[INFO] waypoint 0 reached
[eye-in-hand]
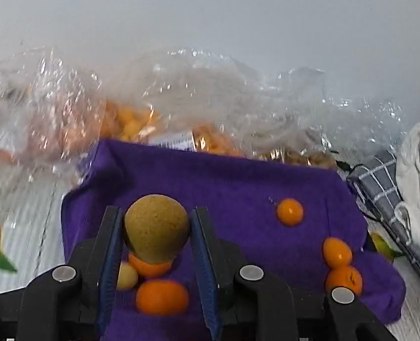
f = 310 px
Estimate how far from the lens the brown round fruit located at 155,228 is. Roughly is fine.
Around 4in.
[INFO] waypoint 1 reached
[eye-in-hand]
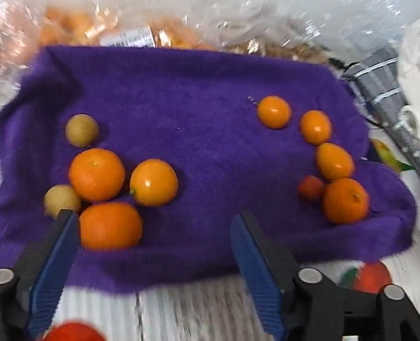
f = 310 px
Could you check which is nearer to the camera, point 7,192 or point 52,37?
Point 7,192 is closer to the camera.
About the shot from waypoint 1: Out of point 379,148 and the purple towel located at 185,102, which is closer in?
The purple towel located at 185,102, by the look of it.
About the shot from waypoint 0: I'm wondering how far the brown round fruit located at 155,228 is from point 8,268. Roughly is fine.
That's roughly 8in.
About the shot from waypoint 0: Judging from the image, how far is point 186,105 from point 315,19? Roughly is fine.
Estimated: 10in.
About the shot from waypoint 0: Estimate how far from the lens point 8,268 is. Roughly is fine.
It's about 9in away.
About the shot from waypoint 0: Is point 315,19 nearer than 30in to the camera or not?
Yep.
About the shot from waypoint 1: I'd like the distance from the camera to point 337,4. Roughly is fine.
About 12in.
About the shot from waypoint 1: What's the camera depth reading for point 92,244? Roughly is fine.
Point 92,244 sits about 7in away.
